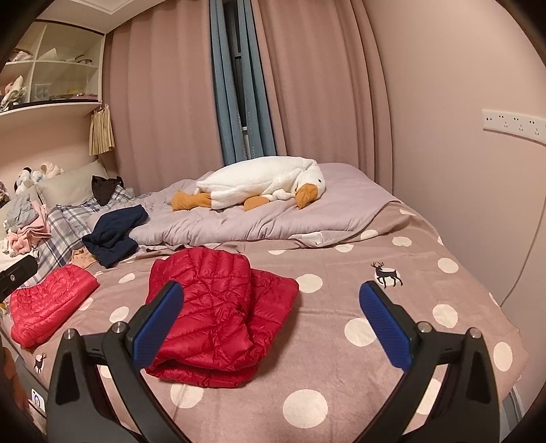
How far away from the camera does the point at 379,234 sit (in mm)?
636

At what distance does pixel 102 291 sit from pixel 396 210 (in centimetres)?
108.7

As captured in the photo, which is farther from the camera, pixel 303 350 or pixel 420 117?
pixel 420 117

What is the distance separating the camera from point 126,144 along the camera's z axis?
1.406 metres

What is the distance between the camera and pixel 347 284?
18.63 inches

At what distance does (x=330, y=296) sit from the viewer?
448 mm

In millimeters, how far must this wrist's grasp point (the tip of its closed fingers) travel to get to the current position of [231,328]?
160

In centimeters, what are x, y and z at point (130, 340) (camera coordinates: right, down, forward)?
(-5.2, 4.3, 5.5)

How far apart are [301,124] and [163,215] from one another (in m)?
1.049

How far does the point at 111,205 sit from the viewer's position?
1.141 metres

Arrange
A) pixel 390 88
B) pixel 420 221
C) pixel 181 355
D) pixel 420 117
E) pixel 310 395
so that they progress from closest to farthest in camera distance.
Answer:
1. pixel 181 355
2. pixel 310 395
3. pixel 420 221
4. pixel 420 117
5. pixel 390 88

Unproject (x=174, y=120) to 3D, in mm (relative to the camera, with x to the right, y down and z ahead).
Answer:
(-769, -799, 1354)

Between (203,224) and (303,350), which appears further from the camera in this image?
(203,224)

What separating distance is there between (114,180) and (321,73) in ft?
5.696

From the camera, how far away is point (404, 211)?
25.91 inches

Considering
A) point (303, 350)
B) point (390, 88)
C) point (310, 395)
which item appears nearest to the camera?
point (310, 395)

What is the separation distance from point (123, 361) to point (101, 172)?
2.069 meters

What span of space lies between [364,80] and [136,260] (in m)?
1.745

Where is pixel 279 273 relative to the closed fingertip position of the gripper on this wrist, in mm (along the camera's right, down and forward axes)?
(15, 98, 423)

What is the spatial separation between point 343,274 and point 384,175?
1.254m

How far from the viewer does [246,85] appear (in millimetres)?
1228

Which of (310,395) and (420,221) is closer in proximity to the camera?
(310,395)

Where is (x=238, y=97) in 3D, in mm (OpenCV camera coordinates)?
(-252, -908, 1314)

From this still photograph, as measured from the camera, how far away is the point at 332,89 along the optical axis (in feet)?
3.970

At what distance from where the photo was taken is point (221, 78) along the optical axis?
120.3 cm

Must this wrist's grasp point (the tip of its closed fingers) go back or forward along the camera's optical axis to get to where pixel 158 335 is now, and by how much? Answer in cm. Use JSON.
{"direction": "back", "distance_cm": 5.5}

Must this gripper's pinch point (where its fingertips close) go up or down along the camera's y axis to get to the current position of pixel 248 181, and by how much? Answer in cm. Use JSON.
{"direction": "up", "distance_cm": 21.2}
